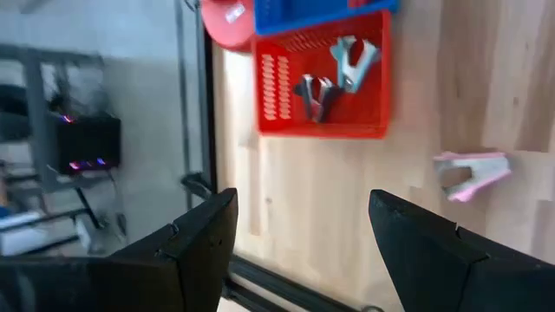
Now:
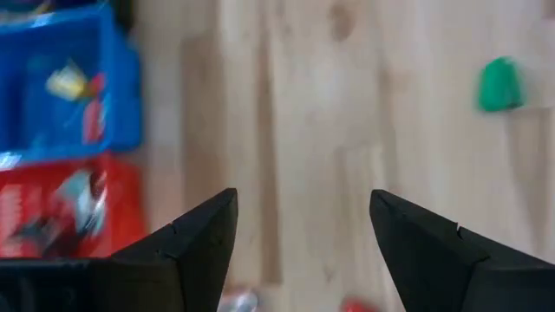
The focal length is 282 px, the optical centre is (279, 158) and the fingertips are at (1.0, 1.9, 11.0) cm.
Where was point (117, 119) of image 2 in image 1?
out of view
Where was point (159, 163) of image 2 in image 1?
[414, 30]
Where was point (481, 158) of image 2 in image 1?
out of view
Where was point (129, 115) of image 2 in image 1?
out of view
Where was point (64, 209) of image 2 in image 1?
[328, 73]
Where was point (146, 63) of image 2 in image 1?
out of view
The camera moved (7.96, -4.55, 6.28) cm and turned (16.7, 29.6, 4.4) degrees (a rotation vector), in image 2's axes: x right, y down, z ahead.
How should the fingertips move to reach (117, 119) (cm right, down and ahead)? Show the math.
In image 1: out of view, so can't triangulate
Depth by eye ≈ 21.5 cm
Right of the camera ≈ -12.5 cm
Down from the camera ≈ -3.0 cm
From the fingertips = (right, down, depth) − fingertips = (-12.5, -3.0, 21.5) − (1.0, 1.9, 11.0) = (-13.5, -4.9, 10.5) cm
Between the fingers? no
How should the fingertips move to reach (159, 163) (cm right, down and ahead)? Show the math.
In image 1: (414, 30)
Lens distortion: small
Corrected for the turn = (414, 30) rotated by (-16.7, -29.6, -4.4) degrees = (249, 125)
Parallax in x = 249 − 159 = 90 px
Pixels from centre = 249 − 279 = -30 px
Depth = (focal length × move right − pixels from centre × move ahead) ÷ parallax = (282 × 7.96 − (-30) × 6.28) ÷ 90 = (2244.72 − (-188.4)) ÷ 90 = 2433.12 ÷ 90 = 27.0 cm
Right of the camera = (x − centre x) × depth ÷ focal length = (159 − 279) × 27.0 ÷ 282 = -11.5 cm
Down from the camera = (y − centre y) × depth ÷ focal length = (163 − 158) × 27.0 ÷ 282 = 0.5 cm
From the fingertips = (right, down, depth) − fingertips = (-11.5, 0.5, 27.0) − (1.0, 1.9, 11.0) = (-12.5, -1.4, 16.0) cm
Between the fingers? no
